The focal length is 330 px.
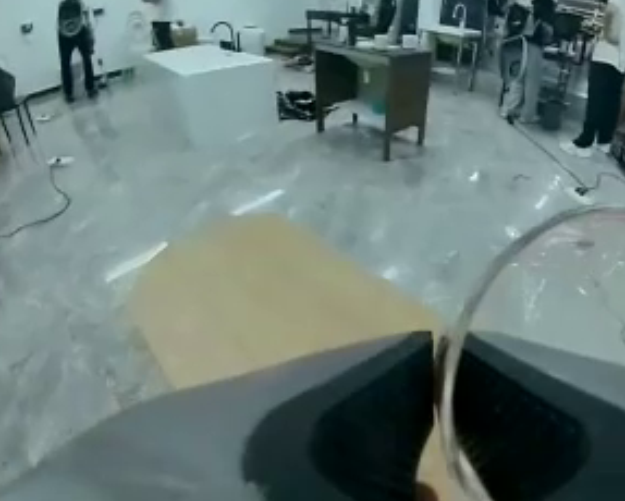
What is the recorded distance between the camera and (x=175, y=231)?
68.37 inches

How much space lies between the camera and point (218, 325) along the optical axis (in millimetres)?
754

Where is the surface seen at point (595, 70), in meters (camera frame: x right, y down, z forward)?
(2.070, -1.294, 1.594)

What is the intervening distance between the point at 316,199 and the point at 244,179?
51.1 centimetres

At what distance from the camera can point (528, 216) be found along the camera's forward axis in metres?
1.526

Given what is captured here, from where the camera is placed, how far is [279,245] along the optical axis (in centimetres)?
92.4

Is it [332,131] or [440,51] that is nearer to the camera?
[332,131]

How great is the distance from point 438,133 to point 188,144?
1.960m

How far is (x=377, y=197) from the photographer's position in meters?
1.809

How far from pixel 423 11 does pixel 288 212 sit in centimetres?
324.6

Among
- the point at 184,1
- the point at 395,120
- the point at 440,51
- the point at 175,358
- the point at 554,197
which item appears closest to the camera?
the point at 175,358

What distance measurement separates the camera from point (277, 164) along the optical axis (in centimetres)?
216.5

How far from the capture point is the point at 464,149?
2141 millimetres

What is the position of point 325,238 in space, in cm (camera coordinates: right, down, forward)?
(5.9, -5.4, 160.0)

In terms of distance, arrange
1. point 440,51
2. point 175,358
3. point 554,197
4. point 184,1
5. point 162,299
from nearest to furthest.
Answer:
point 175,358 → point 162,299 → point 554,197 → point 440,51 → point 184,1

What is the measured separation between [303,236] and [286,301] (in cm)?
22.4

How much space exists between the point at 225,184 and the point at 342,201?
0.742m

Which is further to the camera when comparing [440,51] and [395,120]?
[440,51]

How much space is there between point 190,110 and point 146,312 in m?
1.899

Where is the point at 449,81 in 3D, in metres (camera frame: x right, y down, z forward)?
(1.660, -2.131, 3.549)

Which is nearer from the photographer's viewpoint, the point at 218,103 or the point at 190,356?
the point at 190,356

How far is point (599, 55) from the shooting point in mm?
1497

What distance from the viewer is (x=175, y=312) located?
2.585 ft
